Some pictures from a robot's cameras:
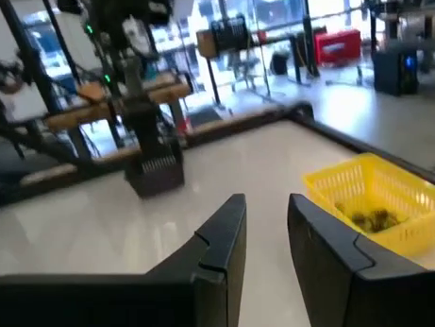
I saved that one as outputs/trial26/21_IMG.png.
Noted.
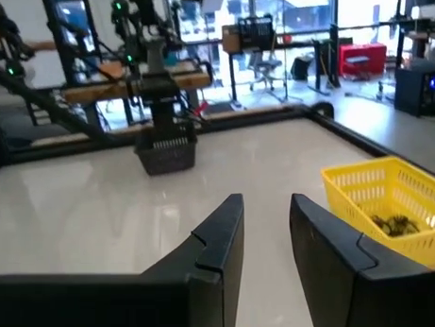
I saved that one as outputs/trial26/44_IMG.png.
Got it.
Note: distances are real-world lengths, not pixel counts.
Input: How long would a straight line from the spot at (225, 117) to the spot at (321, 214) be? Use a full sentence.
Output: The vector from the spot at (225, 117) to the spot at (321, 214) has a length of 762 millimetres.
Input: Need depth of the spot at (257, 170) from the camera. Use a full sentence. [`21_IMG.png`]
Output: As far as I can tell, the spot at (257, 170) is 580 millimetres from the camera.
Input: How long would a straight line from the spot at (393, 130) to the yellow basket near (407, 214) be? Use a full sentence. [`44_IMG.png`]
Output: The Euclidean distance from the spot at (393, 130) to the yellow basket near (407, 214) measures 2691 millimetres.
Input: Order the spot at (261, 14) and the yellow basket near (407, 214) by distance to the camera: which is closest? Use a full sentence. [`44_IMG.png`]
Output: Weighing the spot at (261, 14) against the yellow basket near (407, 214) for camera distance, the nearer is the yellow basket near (407, 214).
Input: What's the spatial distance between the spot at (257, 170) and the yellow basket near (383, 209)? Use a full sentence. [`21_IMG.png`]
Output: The spot at (257, 170) and the yellow basket near (383, 209) sit about 244 millimetres from each other.
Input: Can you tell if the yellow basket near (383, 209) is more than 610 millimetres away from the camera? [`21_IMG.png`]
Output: No
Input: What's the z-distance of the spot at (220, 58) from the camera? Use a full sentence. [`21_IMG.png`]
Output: The range from the camera to the spot at (220, 58) is 3375 millimetres.
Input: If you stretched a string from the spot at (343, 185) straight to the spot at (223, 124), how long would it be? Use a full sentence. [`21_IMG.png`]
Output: Taking depth into account, the spot at (343, 185) and the spot at (223, 124) are 452 millimetres apart.
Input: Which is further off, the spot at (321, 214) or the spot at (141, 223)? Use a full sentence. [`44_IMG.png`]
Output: For the spot at (321, 214) versus the spot at (141, 223), the deeper object is the spot at (141, 223).
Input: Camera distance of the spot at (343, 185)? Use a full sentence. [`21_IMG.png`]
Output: The depth of the spot at (343, 185) is 422 millimetres.
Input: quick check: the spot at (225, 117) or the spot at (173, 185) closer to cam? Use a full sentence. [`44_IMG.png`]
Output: Between the spot at (225, 117) and the spot at (173, 185), the one that comes first in depth is the spot at (173, 185).
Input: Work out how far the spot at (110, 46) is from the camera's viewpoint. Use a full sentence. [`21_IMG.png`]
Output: From the lens, the spot at (110, 46) is about 565 millimetres away.
